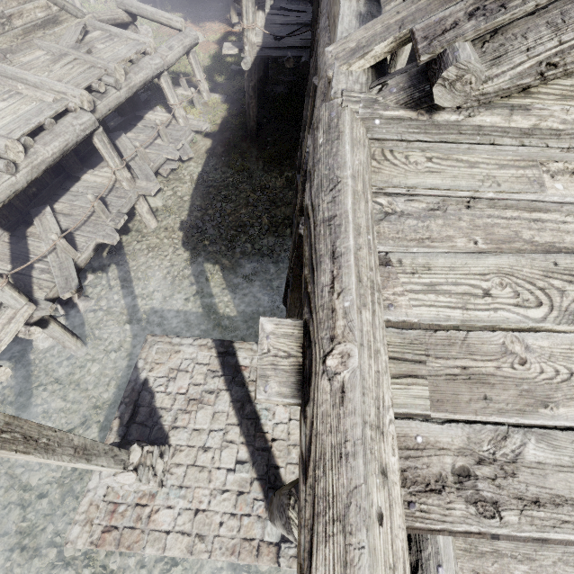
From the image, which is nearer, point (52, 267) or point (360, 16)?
point (360, 16)

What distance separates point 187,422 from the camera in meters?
6.12

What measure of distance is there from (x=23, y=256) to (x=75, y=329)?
8.08 feet

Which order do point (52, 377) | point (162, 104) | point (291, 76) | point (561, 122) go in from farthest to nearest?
point (291, 76), point (162, 104), point (52, 377), point (561, 122)

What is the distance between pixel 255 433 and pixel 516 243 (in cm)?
584

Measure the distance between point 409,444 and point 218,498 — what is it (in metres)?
5.57

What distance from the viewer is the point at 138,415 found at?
6.18 meters

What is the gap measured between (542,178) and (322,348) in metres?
1.81

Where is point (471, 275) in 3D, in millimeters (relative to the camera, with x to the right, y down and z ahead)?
(980, -60, 1526)

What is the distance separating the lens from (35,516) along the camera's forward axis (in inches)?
253

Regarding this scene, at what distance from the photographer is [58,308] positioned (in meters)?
8.92

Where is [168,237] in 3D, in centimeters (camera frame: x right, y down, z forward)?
(-424, -179, 1031)

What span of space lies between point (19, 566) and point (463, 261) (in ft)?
32.4

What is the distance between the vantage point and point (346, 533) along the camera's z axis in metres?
0.99

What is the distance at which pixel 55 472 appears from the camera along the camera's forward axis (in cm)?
686

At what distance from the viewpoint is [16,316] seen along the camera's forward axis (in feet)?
21.1

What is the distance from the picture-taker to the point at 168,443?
19.3ft

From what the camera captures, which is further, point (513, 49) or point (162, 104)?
point (162, 104)

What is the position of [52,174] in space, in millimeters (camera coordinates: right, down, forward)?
(-7250, -3497, 8905)

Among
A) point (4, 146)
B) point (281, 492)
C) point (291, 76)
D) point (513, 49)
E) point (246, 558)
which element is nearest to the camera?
point (513, 49)

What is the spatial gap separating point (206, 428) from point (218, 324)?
3.25m

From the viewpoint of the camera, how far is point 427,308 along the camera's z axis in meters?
1.48

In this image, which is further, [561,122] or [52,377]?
[52,377]
